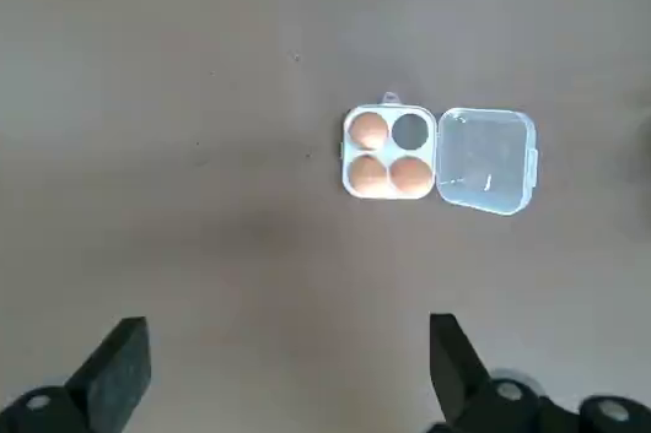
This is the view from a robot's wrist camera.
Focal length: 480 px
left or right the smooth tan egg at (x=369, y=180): Right.
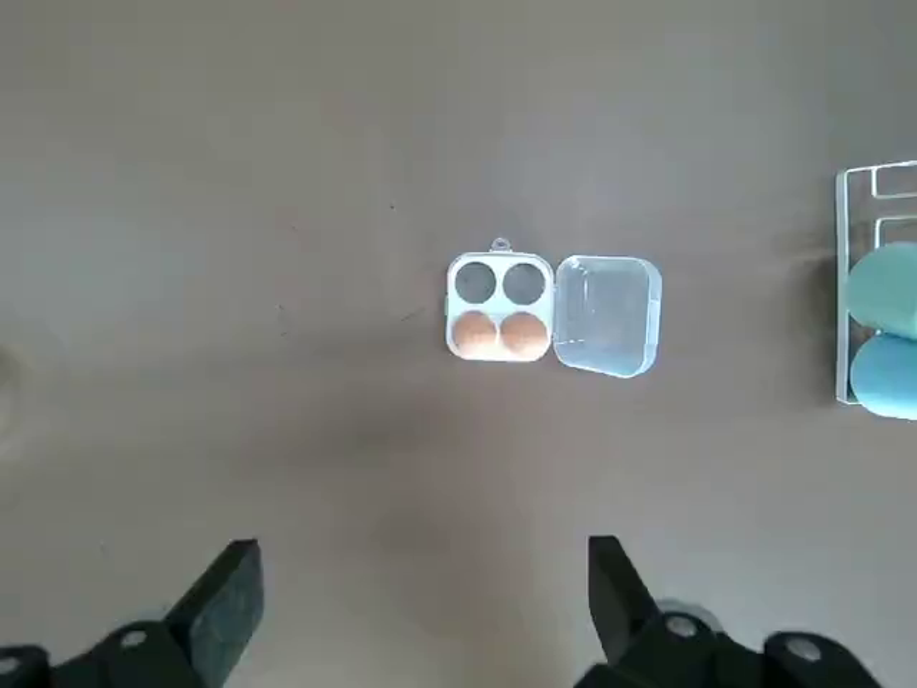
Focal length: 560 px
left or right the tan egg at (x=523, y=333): Right.
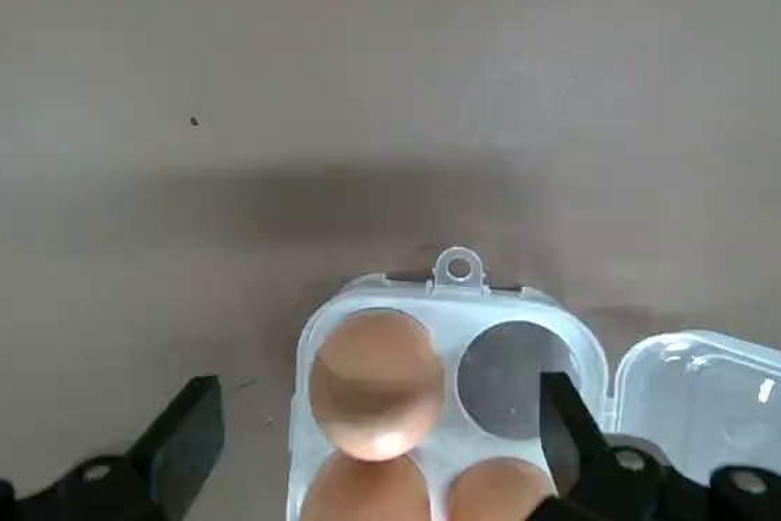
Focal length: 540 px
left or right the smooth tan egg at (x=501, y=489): Right.
